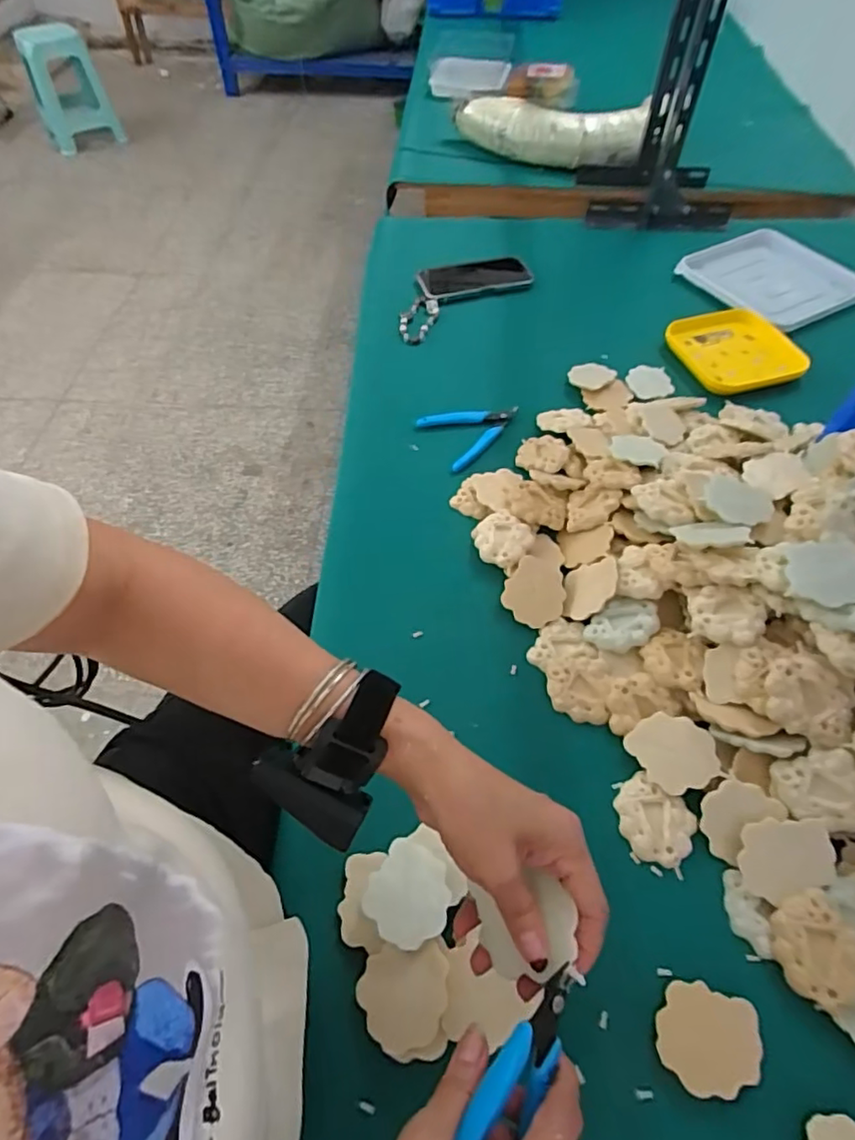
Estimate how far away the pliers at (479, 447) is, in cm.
70.9
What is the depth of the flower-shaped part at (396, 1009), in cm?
38.0
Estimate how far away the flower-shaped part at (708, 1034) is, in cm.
37.5
